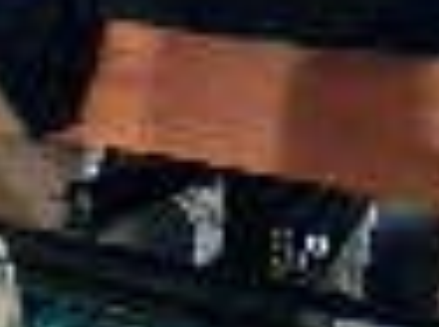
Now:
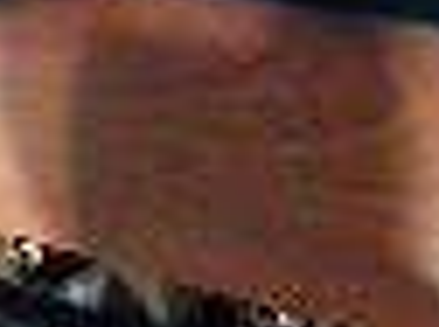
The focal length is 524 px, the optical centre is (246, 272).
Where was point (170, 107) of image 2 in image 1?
[293, 49]
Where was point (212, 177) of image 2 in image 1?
[316, 95]
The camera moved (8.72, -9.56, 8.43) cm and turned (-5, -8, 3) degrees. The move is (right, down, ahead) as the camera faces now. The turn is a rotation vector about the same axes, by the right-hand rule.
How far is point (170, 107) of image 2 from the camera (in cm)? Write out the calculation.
Match in image 1: (293, 49)
Lens distortion: too large to triangulate
Estimated depth ≈ 18.8 cm
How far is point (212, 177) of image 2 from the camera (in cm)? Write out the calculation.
Match in image 1: (316, 95)
Lens distortion: too large to triangulate
Estimated depth ≈ 19.3 cm
